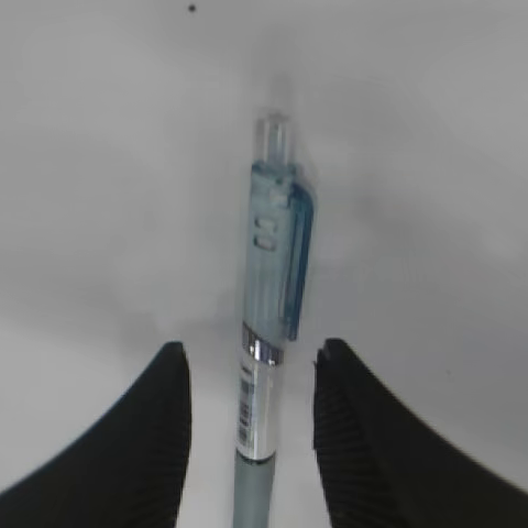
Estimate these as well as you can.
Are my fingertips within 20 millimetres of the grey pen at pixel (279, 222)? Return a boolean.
False
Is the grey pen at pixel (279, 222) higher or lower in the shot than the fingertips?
Higher
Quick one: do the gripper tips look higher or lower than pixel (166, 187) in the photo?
Lower
